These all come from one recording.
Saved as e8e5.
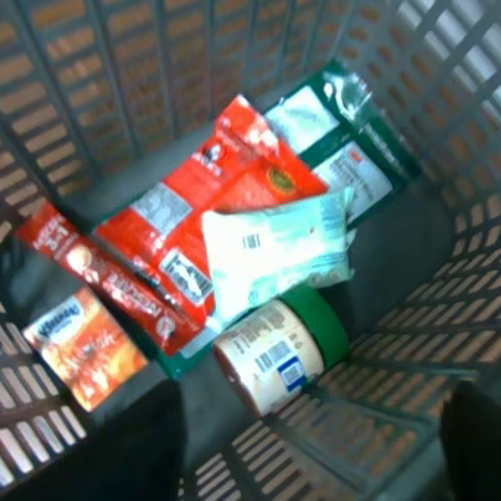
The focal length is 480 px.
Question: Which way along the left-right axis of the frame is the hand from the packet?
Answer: Right

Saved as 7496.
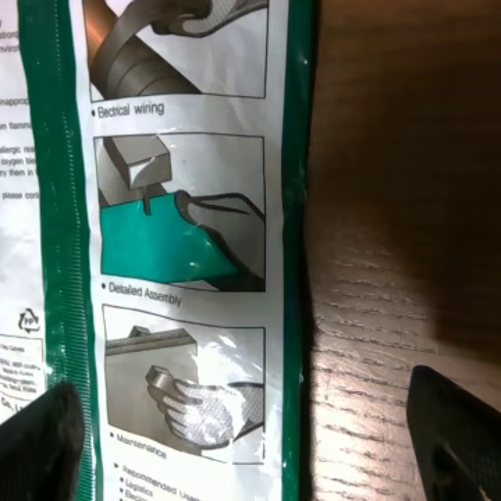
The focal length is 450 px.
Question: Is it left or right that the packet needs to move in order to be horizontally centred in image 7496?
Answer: Right

